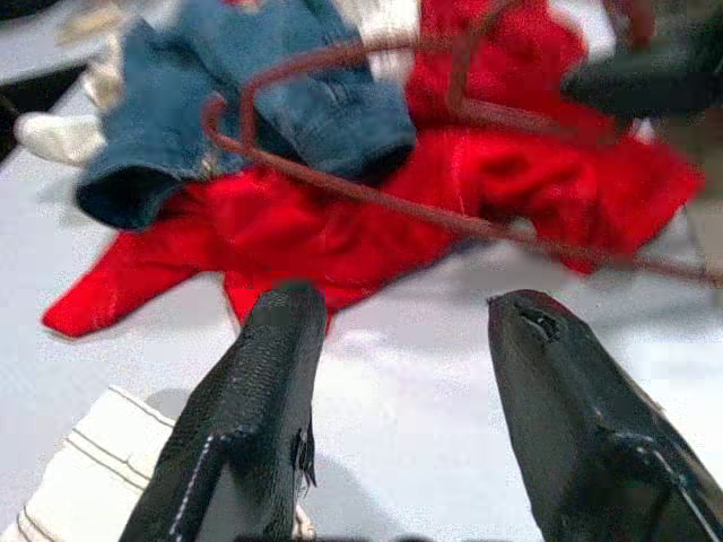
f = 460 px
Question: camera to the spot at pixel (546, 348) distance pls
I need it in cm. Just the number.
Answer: 7.2

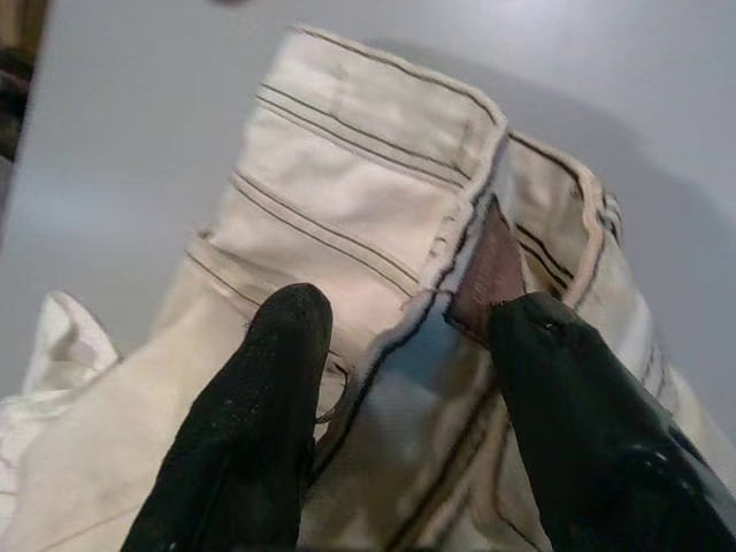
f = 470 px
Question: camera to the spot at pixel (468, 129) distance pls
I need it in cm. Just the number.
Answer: 12.8

